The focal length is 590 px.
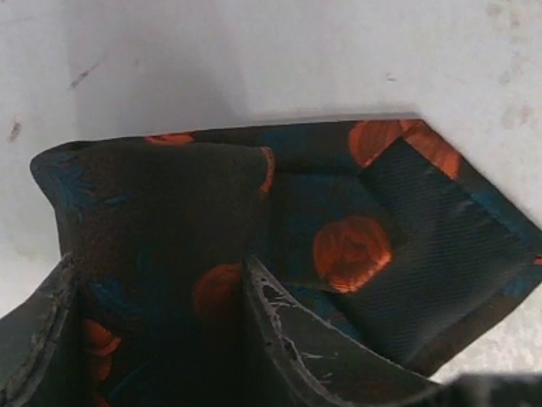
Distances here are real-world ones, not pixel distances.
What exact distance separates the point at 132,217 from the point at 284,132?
7.7 centimetres

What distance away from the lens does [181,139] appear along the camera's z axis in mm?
179

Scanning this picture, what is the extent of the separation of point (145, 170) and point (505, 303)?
11.9 centimetres

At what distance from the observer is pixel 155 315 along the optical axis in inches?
4.33

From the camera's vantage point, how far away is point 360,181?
17.6cm

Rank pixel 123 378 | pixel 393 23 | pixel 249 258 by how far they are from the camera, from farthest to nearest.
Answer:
pixel 393 23 > pixel 249 258 > pixel 123 378

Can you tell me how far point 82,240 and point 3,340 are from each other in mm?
29

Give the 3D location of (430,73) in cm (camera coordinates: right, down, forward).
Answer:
(4.3, -3.6, 17.2)

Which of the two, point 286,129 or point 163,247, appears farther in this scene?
point 286,129

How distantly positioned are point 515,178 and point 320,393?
0.417 ft

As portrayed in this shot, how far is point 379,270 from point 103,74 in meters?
0.10

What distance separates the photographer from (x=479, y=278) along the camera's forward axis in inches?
7.00

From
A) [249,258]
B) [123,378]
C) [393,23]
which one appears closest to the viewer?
[123,378]

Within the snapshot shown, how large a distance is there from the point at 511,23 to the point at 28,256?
16.7 cm

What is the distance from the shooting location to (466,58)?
0.557 ft

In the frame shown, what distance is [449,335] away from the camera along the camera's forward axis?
183 millimetres

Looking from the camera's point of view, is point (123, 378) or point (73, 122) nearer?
point (123, 378)

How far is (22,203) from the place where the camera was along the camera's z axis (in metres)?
0.20

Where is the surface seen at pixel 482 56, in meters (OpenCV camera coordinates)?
(0.056, -0.040, 0.169)

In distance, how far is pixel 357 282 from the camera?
0.18 m

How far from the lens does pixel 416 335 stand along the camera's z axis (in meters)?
0.18

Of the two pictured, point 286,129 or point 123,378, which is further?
point 286,129

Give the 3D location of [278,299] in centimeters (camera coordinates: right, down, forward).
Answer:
(0.1, 1.8, 11.2)
